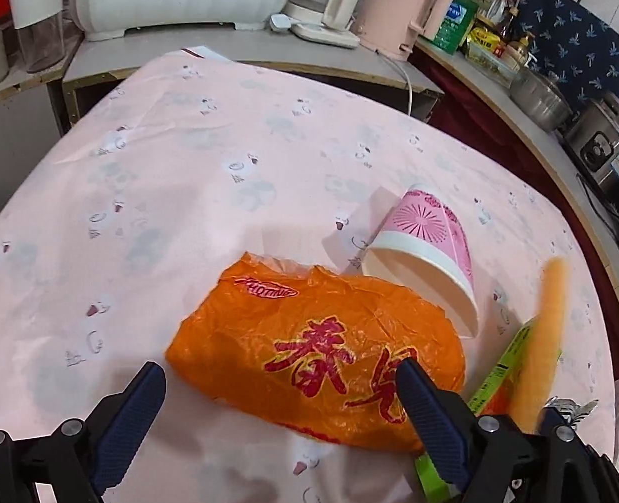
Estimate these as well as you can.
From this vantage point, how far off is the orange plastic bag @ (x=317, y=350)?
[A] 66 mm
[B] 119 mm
[B] 119 mm
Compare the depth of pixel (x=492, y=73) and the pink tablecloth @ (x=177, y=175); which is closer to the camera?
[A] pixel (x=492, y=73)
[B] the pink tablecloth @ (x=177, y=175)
[B] the pink tablecloth @ (x=177, y=175)
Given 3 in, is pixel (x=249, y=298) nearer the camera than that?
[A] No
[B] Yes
[A] No
